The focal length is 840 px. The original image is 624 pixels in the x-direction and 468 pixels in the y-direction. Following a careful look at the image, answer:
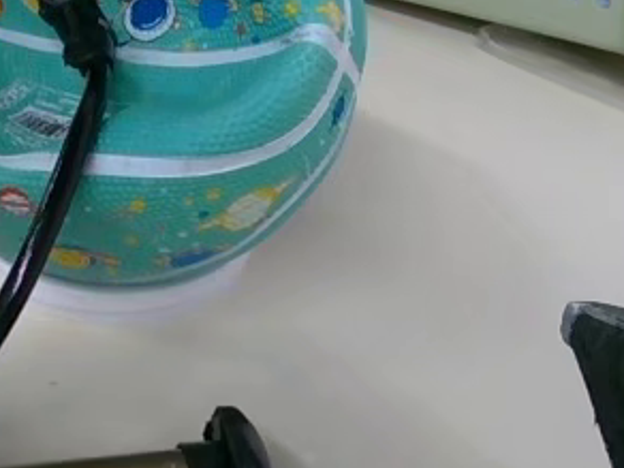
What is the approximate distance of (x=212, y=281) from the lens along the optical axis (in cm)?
30.1

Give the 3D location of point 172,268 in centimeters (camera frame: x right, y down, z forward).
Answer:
(-4.4, 1.1, 26.1)

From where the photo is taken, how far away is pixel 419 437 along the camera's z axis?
25.8cm

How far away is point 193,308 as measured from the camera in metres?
0.294

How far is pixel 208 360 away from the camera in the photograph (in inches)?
10.79

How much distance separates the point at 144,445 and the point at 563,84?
0.337 meters

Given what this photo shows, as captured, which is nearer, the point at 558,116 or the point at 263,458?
the point at 263,458

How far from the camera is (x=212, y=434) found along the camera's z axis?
0.732ft

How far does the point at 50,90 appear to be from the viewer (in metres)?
0.252

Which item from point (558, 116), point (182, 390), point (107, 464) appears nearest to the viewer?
point (107, 464)

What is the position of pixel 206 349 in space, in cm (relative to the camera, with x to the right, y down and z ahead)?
(-3.6, 3.9, 27.9)

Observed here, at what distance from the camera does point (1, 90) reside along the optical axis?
249mm

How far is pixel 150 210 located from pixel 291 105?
0.049m

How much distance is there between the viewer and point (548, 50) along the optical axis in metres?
0.501

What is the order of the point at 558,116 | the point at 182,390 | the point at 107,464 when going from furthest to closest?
the point at 558,116 → the point at 182,390 → the point at 107,464

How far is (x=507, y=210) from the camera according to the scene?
14.68 inches

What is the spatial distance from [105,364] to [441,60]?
11.67 inches

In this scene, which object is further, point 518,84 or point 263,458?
point 518,84

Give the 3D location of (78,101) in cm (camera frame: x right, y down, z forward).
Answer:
(-7.1, -4.0, 25.0)

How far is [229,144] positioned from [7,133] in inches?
2.70

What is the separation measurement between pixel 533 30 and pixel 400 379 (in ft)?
0.938

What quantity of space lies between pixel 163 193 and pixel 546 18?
0.328 metres
